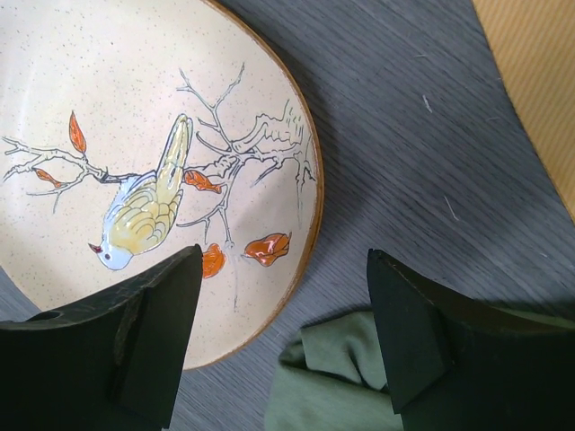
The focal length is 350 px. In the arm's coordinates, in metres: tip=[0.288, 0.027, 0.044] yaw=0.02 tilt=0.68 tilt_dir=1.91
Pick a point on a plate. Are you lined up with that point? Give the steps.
Plate: pixel (158, 135)
Going straight down, the gripper lands at: (287, 250)
Offset right in the image ≈ -0.071 m
Offset up in the image ≈ 0.049 m
Image right, in the arm's axes = (cos(yaw), sin(yaw)) = (cos(0.02), sin(0.02)) = (1.000, 0.020)
Image up, in the arm's axes = (-sin(yaw), cos(yaw)) = (-0.020, 1.000)
Move = offset right · image right + offset up · image up = -0.071 · (1.000, 0.020) + 0.049 · (-0.020, 1.000) = (-0.072, 0.048) m
Goal = tip + move = (0.288, 0.027) + (-0.072, 0.048) = (0.216, 0.075) m
Length of the move = √((-0.072)² + 0.048²) = 0.087 m
Lined up (within 0.02 m)? 0.087 ≥ 0.02, so no
